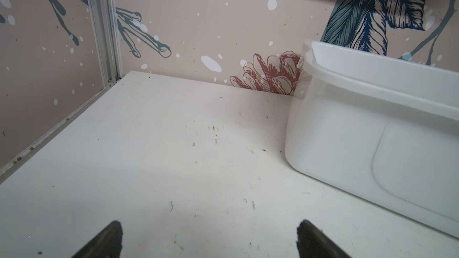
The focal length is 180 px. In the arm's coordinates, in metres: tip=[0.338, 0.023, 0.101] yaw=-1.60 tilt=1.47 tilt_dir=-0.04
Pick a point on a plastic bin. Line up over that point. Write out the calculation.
Plastic bin: at (375, 124)
Spot straight below the gripper: below the image
Gap right in the image ≈ 0.176 m
Gap up in the image ≈ 0.104 m
Image right, in the arm's axes = (cos(yaw), sin(yaw)) = (cos(-1.60), sin(-1.60)) = (-0.029, -1.000)
Image up, in the arm's axes = (-sin(yaw), cos(yaw)) = (1.000, -0.029)
Move = gap right · image right + gap up · image up = 0.176 · (-0.029, -1.000) + 0.104 · (1.000, -0.029) = (0.099, -0.179) m
New position = tip + move = (0.338, 0.023) + (0.099, -0.179) = (0.437, -0.156) m
Length of the move = √(0.099² + (-0.179)²) = 0.205 m
Lined up before the move (within 0.02 m)? 0.205 ≥ 0.02, so no
